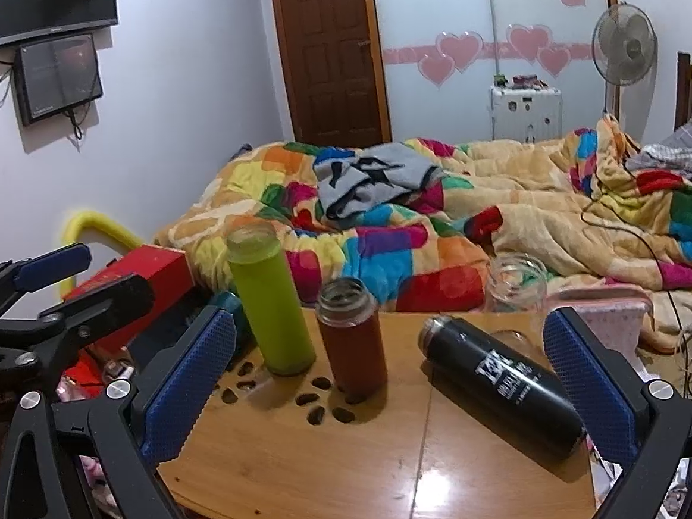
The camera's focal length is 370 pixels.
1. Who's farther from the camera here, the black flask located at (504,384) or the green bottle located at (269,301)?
The green bottle is the more distant one.
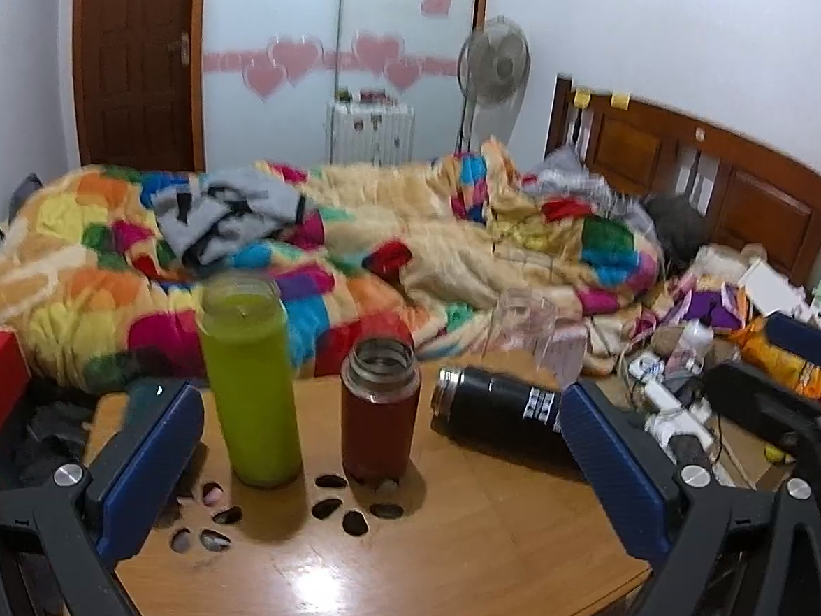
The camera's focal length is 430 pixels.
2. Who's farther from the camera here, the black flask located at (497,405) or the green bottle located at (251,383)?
The black flask is the more distant one.
